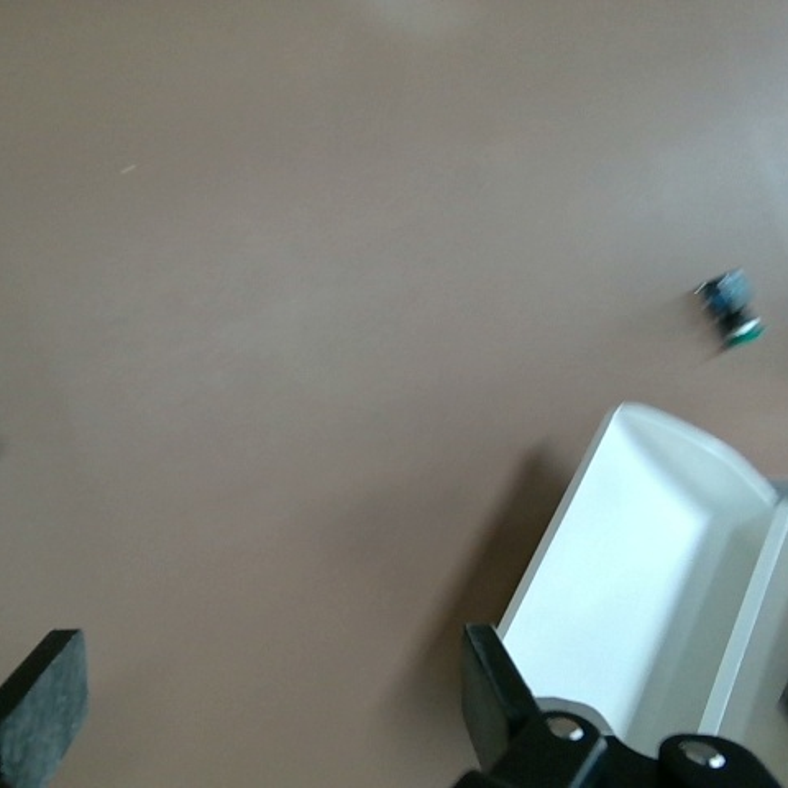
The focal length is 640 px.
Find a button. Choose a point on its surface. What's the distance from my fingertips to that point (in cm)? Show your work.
Where the fingertips would meet: at (277, 641), depth ~ 16.4 cm
Button: at (731, 309), depth ~ 68.4 cm
Forward = object depth - fingertip depth = 68.4 - 16.4 = 52.0 cm
Right of the fingertips ~ 45.9 cm
Down from the fingertips ~ -16.2 cm
Distance = sqrt(forward**2 + right**2 + down**2) = sqrt(52.0**2 + 45.9**2 + (-16.2)**2) = 71.2 cm
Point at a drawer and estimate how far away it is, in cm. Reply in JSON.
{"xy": [642, 557], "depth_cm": 50.7}
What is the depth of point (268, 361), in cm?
49.4
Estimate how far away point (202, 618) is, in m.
0.45
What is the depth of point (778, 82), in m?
0.81
